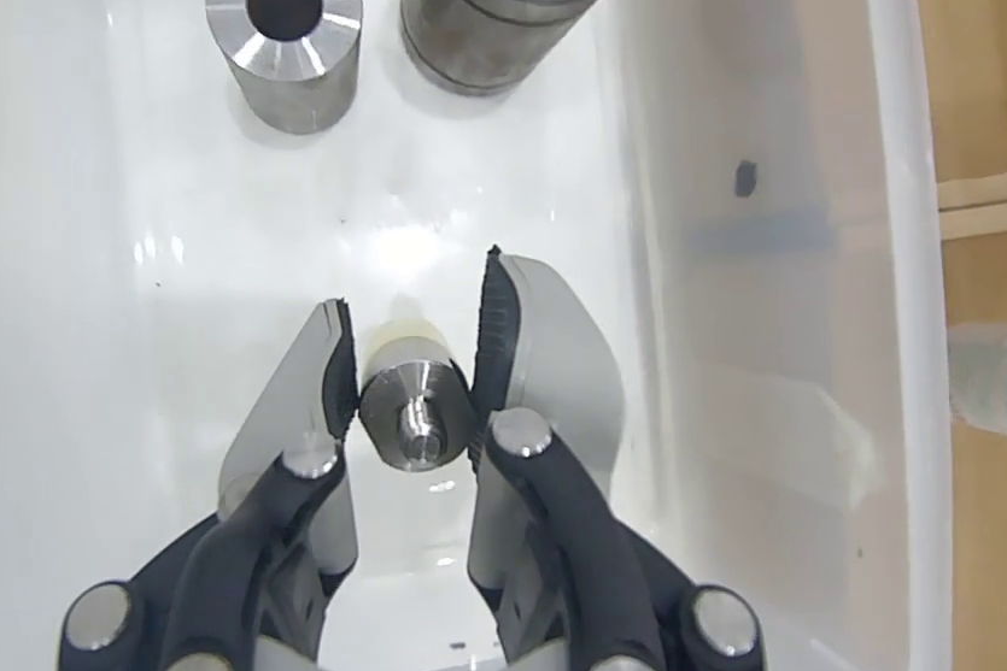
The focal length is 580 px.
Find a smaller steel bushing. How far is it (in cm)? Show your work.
Position in the image: (290, 21)
Endpoints: (211, 31), (359, 31)
Size in pixels = 359 - 211 = 148 px
Actual size ≈ 3.5 cm
Distance = focal length * actual size / size in pixels = 580 * 3.5 / 148 = 13.7 cm
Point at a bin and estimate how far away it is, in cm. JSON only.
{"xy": [891, 171], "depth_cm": 11.1}
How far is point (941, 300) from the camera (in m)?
0.111
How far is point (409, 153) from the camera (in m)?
0.193
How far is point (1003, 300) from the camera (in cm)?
22.5
